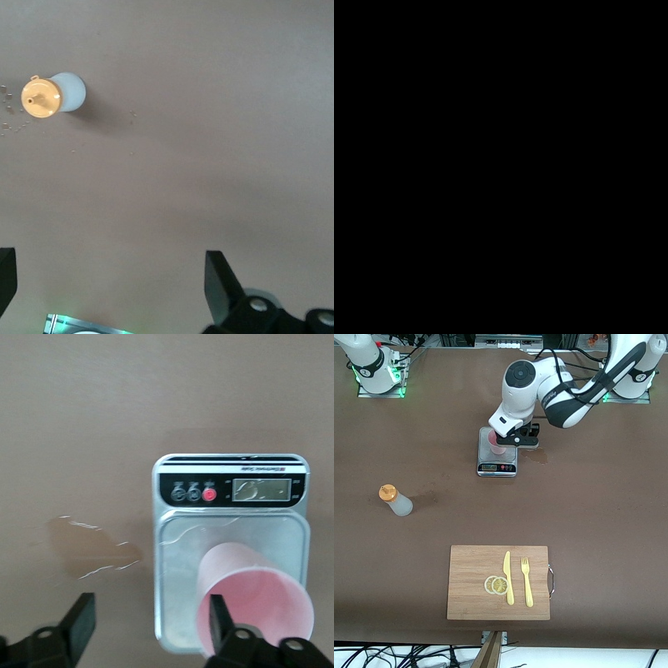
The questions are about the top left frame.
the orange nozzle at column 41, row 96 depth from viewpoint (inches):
17.0
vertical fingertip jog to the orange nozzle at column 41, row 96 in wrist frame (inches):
3.4 up
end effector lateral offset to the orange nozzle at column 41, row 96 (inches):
4.4 left
